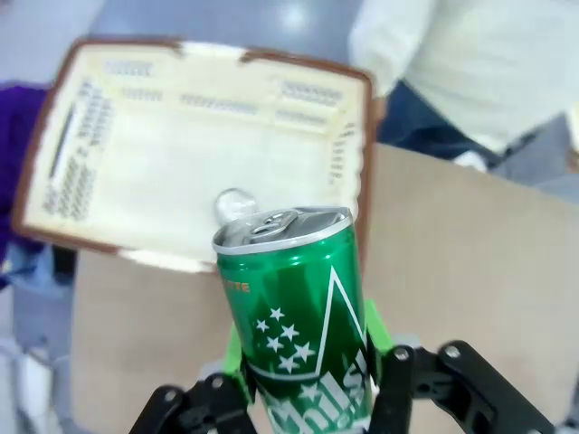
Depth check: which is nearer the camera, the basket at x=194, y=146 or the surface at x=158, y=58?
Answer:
That's the surface at x=158, y=58.
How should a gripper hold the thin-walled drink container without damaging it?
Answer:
Gently, around its sides
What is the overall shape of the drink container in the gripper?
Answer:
A cylinder
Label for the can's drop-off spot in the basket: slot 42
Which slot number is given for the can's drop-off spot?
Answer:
The can's drop-off spot is slot 42.
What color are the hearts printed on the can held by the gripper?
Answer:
The can has stars printed on it rather than hearts, and they are white.
